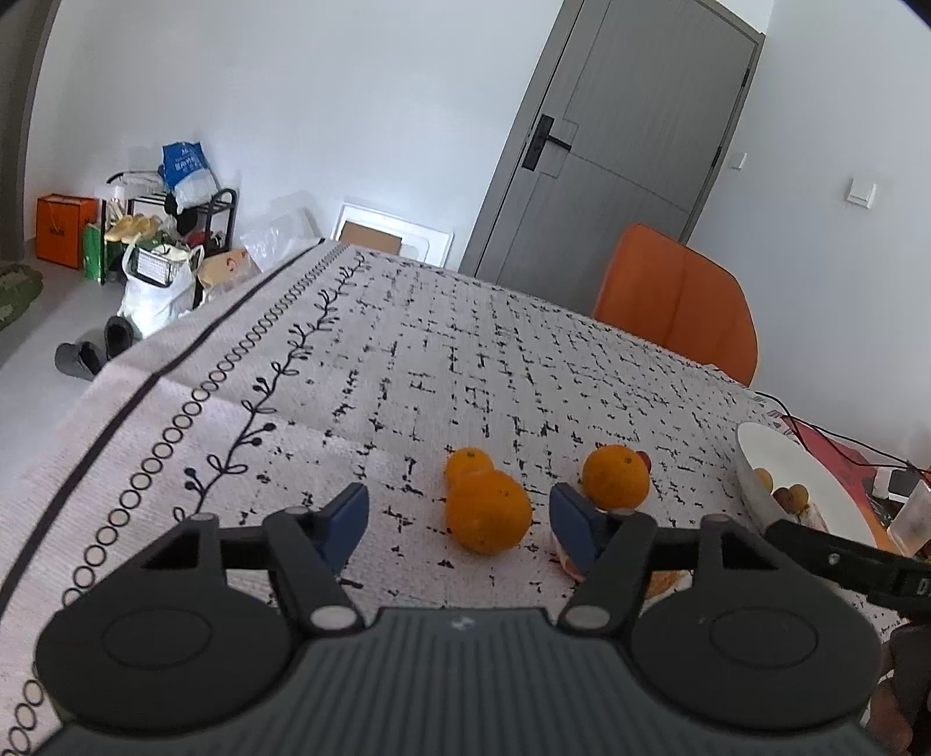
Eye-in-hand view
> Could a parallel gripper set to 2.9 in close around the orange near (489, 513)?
Yep.
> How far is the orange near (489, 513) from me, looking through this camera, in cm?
The orange near (489, 513) appears at a camera distance of 17.6 cm.
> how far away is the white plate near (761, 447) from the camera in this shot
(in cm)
The distance from the camera to the white plate near (761, 447) is 35.1 cm.
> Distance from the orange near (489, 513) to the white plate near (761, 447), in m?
As the crow flies, the white plate near (761, 447) to the orange near (489, 513) is 0.333 m.
